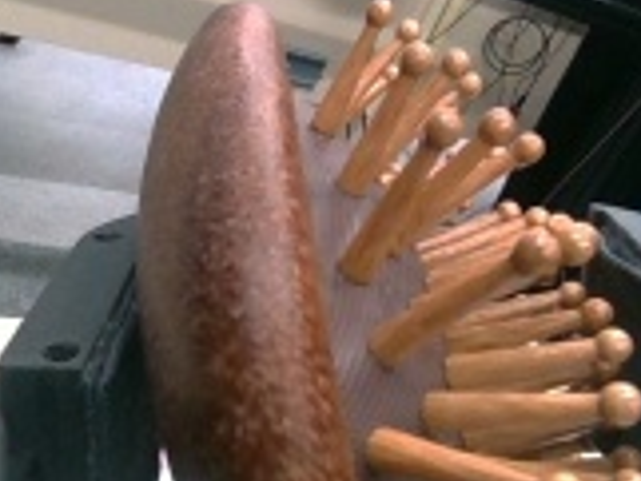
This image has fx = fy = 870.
Roughly how far is point (45, 145) from point (41, 9) in the actual scene? Round it.

0.4 metres

How far is point (45, 145) from where the picture was taken? Round it.

1.7 metres

Verify: point (527, 25) has smaller depth from the camera than point (41, 9).

no

Depth-wise, which is further back, point (427, 9) or point (93, 323)?

point (427, 9)

How far is point (93, 168) located from point (93, 323)? Round it.

1.6 metres

Does point (93, 168) sit beyond the 0.7 metres mark from the camera?

yes

Compute the depth of point (523, 109) in camera coordinates. Round it.

1.7 metres

